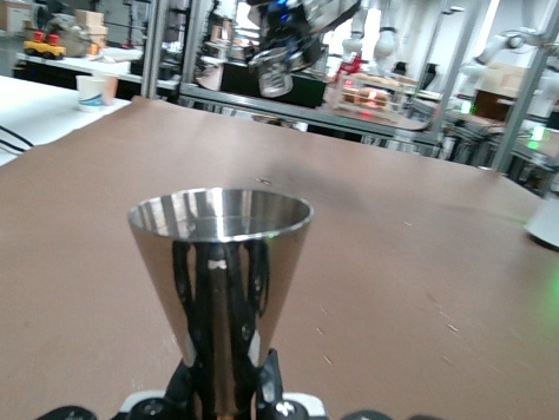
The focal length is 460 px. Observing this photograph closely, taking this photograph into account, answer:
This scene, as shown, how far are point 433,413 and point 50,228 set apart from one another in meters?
0.454

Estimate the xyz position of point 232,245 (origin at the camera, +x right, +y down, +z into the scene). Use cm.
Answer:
(-1.1, 0.8, 10.3)

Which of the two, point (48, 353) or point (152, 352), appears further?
point (152, 352)

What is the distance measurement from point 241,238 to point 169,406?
0.052 metres

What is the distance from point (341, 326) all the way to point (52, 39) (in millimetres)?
2025

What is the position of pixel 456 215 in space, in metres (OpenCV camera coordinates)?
(0.365, 0.011, 0.958)

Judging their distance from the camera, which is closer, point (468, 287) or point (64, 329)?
point (64, 329)

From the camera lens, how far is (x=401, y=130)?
2.120m

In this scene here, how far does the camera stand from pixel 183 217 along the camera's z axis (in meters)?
0.133

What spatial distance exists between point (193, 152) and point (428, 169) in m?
0.720

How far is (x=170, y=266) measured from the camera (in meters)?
0.107

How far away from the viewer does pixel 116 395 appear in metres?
0.324

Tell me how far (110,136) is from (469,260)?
29.29 inches

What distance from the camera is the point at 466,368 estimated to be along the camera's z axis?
45.3 cm

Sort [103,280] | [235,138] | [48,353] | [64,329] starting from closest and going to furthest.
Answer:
1. [48,353]
2. [64,329]
3. [103,280]
4. [235,138]

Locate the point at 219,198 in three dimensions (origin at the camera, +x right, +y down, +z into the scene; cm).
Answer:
(-1.8, -0.3, 13.9)

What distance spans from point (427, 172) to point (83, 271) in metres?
1.045

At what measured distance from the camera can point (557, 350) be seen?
20.65 inches

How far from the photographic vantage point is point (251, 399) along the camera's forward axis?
0.431 ft

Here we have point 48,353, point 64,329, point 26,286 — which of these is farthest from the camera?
point 26,286

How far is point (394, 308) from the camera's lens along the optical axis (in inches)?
21.11

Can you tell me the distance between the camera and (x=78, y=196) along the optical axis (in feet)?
2.098

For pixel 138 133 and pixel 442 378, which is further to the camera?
pixel 138 133
